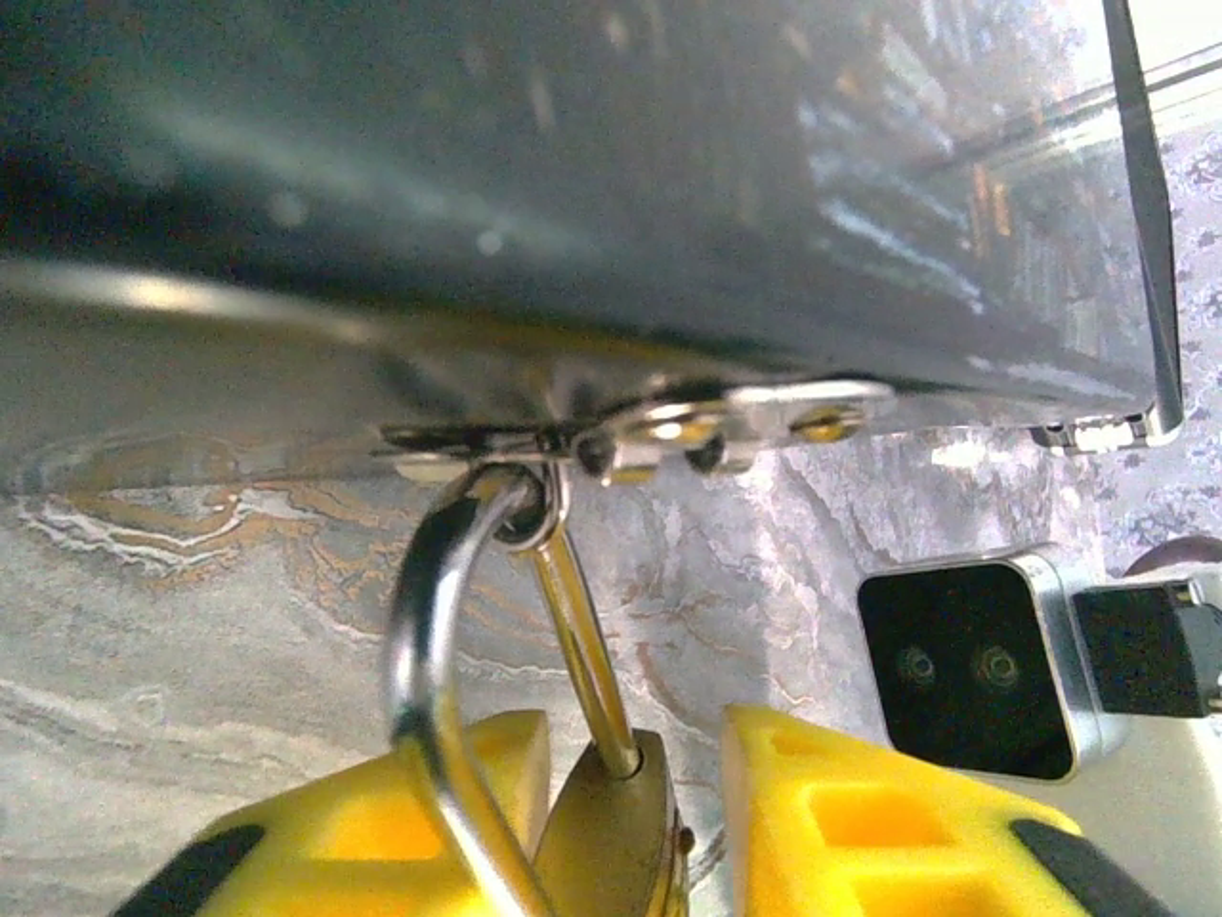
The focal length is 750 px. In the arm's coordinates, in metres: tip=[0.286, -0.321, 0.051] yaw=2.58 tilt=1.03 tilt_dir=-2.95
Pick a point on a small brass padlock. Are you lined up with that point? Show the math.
Small brass padlock: pixel (615, 831)
Going straight down, the gripper lands at: (453, 713)
Offset right in the image ≈ 0.007 m
Offset up in the image ≈ -0.013 m
Image right, in the arm's axes = (cos(yaw), sin(yaw)) = (cos(2.58), sin(2.58)) = (-0.846, 0.533)
Image up, in the arm's axes = (-sin(yaw), cos(yaw)) = (-0.533, -0.846)
Move = offset right · image right + offset up · image up = 0.007 · (-0.846, 0.533) + (-0.013) · (-0.533, -0.846) = (0.001, 0.015) m
Goal = tip + move = (0.286, -0.321) + (0.001, 0.015) = (0.287, -0.306) m
Length of the move = √(0.001² + 0.015²) = 0.015 m
Lined up (within 0.02 m)? 0.015 < 0.02, so yes
